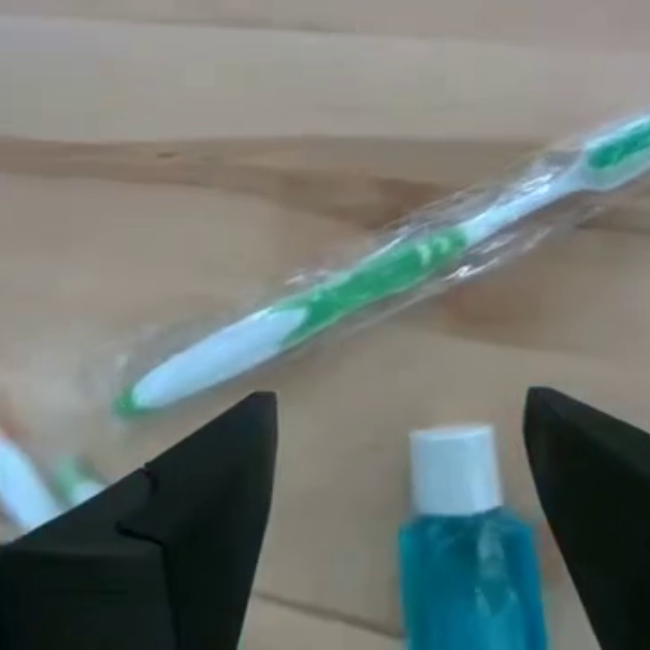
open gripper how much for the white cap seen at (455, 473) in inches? around 0.9 inches
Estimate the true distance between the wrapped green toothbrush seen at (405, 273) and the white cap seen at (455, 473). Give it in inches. around 2.2 inches
